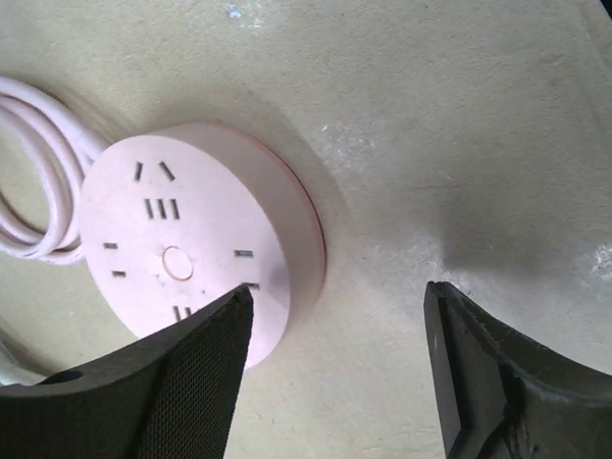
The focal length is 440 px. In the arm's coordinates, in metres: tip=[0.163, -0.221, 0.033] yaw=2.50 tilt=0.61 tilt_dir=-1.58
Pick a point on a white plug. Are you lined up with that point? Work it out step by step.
White plug: pixel (201, 224)
Where the gripper would land if lowered straight down: (374, 257)
Error right in the picture ≈ -0.055 m
Error up in the picture ≈ 0.017 m
Picture right, in the arm's axes = (cos(yaw), sin(yaw)) = (cos(2.50), sin(2.50)) = (-0.801, 0.598)
Picture up, in the arm's axes = (-sin(yaw), cos(yaw)) = (-0.598, -0.801)
Move = error right × picture right + error up × picture up = -0.055 × (-0.801, 0.598) + 0.017 × (-0.598, -0.801) = (0.034, -0.047) m
Goal = tip + move = (0.163, -0.221) + (0.034, -0.047) = (0.197, -0.268) m
Length of the move = √(0.034² + (-0.047)²) = 0.058 m
Lined up (within 0.02 m)? 0.058 ≥ 0.02, so no
